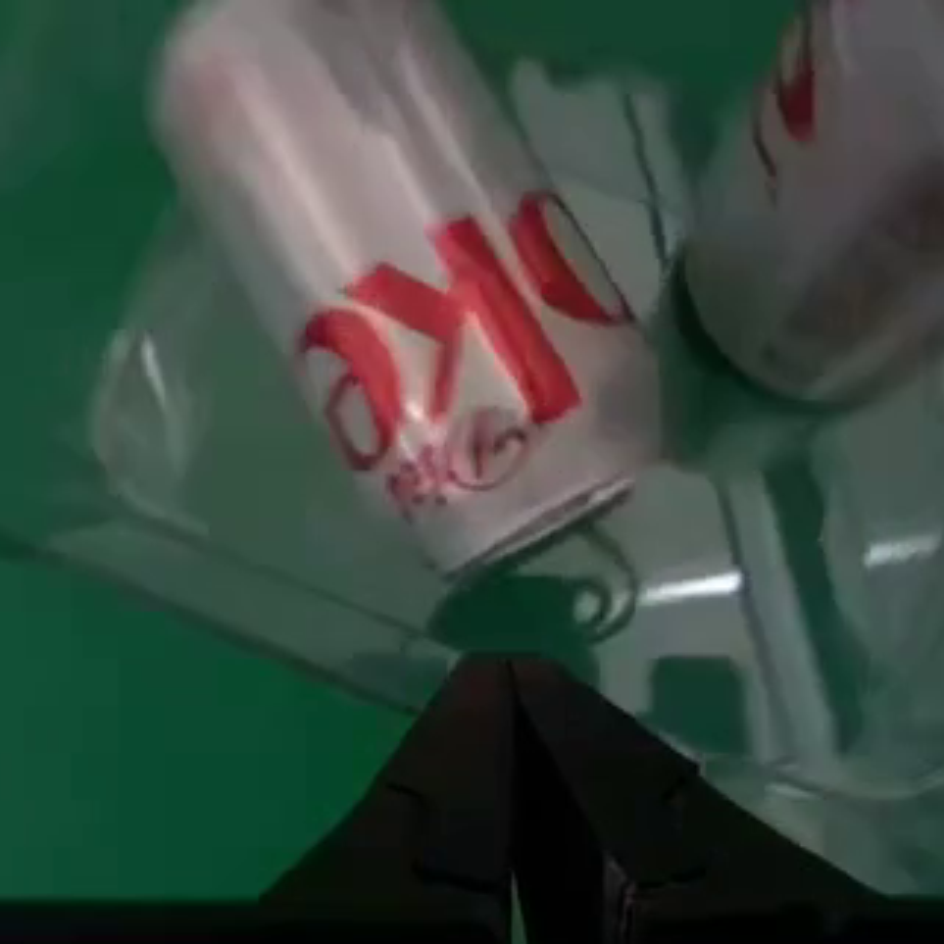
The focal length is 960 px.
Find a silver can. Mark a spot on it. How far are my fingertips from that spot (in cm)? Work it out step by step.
Where the fingertips would meet: pixel (495, 706), depth ≈ 11.0 cm
Silver can: pixel (436, 298), depth ≈ 16.9 cm
Forward = object depth − fingertip depth = 16.9 − 11.0 = 5.9 cm
Right of the fingertips ≈ -0.5 cm
Down from the fingertips ≈ -6.2 cm
Total distance = √(forward² + right² + down²) = √(5.9² + (-0.5)² + (-6.2)²) = 8.6 cm
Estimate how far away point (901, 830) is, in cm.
21.5
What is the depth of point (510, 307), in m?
0.170
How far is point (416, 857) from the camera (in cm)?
6.2
